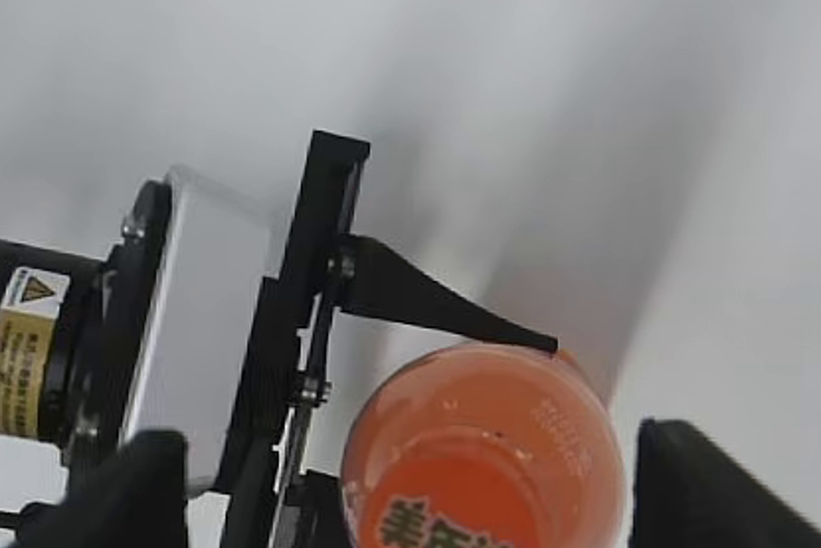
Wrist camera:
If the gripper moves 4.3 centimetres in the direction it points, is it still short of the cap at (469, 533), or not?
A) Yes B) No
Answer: B
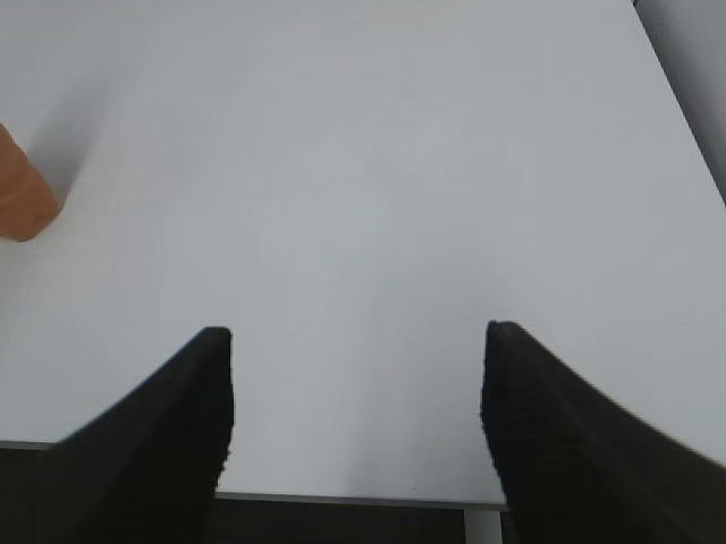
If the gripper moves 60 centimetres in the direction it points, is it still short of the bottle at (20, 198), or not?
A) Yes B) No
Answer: B
